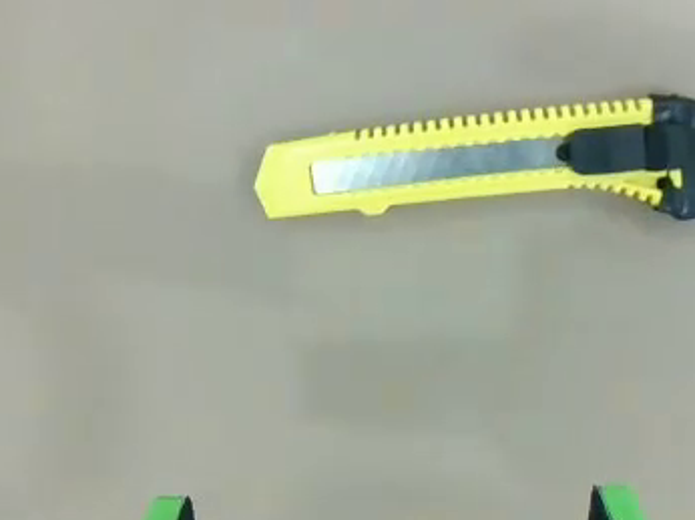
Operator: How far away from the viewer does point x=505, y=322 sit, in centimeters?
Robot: 23.2
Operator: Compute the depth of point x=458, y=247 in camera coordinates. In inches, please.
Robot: 8.9
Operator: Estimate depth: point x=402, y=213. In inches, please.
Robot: 8.9
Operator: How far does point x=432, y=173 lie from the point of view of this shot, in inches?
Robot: 8.6
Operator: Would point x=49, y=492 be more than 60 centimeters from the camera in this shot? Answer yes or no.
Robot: No.
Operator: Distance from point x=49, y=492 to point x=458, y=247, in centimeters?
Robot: 19.2
